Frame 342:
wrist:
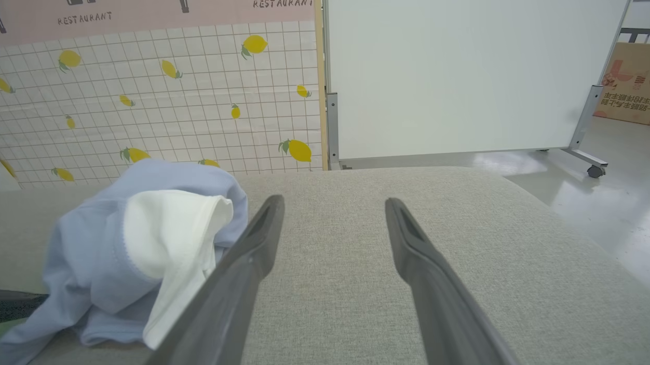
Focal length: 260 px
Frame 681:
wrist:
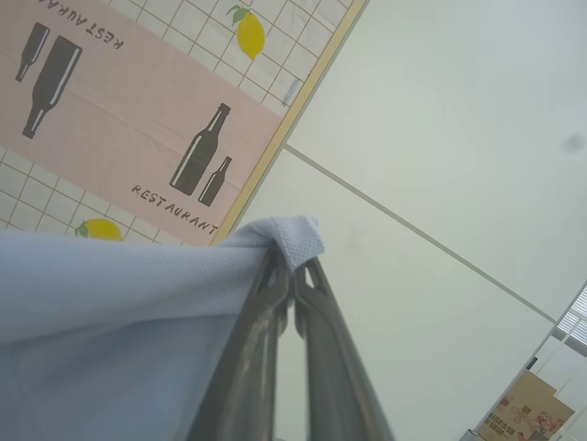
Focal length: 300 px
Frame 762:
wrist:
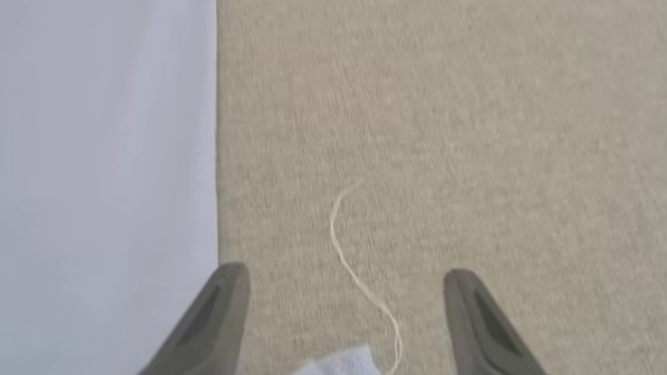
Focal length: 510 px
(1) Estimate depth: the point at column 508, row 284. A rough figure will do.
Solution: 18 centimeters
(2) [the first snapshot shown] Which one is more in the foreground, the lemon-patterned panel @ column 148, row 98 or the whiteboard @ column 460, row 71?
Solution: The lemon-patterned panel
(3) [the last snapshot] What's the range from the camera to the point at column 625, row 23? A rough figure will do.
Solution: 25 centimeters
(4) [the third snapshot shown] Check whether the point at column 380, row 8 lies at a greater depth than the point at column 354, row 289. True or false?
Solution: True
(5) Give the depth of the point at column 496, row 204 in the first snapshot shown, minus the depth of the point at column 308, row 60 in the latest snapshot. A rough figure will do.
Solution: 12 centimeters
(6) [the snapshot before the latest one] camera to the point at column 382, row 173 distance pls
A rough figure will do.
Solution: 73 centimeters
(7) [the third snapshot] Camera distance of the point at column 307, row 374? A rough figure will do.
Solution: 16 centimeters
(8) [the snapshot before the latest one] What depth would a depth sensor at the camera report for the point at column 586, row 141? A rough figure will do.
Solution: 80 centimeters
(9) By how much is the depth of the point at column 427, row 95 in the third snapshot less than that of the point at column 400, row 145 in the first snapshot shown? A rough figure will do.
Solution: 93 centimeters
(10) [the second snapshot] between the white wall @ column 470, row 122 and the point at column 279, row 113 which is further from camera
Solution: The white wall @ column 470, row 122
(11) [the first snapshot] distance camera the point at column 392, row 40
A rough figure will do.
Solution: 93 centimeters
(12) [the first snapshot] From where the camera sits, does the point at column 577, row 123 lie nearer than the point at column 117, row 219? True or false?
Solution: False
